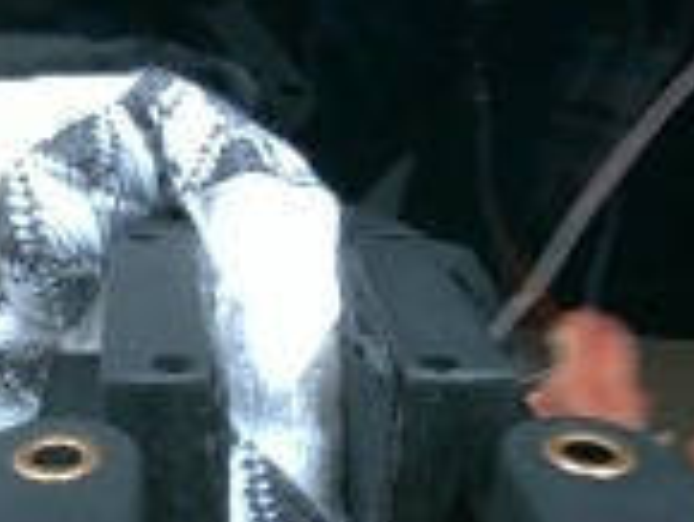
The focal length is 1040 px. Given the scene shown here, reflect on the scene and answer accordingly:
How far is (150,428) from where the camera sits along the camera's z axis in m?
0.077

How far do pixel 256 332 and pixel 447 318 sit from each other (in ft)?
0.059

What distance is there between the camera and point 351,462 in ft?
0.306

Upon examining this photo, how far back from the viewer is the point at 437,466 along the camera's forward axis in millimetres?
84

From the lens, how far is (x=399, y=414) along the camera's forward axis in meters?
0.083

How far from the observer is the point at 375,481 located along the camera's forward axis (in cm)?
8.6

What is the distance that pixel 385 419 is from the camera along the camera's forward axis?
0.085 m

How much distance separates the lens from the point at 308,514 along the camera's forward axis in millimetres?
92

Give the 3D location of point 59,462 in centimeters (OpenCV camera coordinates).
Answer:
(-2.1, 1.4, 7.2)

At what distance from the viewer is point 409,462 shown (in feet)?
0.274

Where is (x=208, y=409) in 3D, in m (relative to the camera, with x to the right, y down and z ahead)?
(-0.011, 0.011, 0.078)

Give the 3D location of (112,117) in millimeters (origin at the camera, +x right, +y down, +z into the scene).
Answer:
(-23, -14, 99)

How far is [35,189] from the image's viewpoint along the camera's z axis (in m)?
0.097
